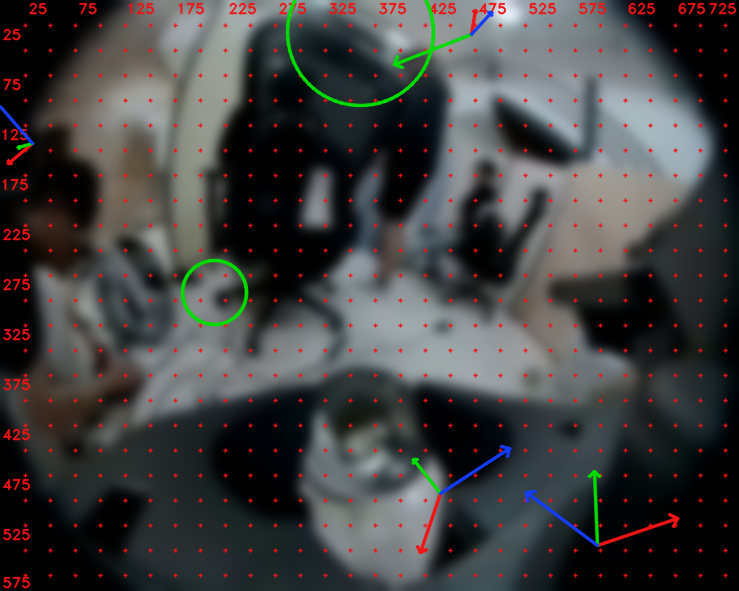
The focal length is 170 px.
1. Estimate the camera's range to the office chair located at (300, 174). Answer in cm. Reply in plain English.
37.9 cm.
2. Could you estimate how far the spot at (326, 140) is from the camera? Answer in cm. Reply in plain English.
That's 36.0 cm.
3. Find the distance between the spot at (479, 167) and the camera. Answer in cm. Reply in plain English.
The depth is 116.6 cm.
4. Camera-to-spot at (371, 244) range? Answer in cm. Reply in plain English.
209.9 cm.
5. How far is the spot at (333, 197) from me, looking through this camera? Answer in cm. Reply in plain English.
Its depth is about 46.3 cm.
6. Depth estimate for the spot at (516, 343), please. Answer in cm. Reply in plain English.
The camera is 113.9 cm from the spot at (516, 343).
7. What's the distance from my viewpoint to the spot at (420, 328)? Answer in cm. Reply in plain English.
101.8 cm or so.
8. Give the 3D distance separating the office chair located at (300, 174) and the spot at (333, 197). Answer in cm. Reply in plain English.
They're about 11.3 cm apart.
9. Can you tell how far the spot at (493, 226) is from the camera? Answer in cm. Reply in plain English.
That's 114.1 cm.
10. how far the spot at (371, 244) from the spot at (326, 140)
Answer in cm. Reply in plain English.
About 175.9 cm.
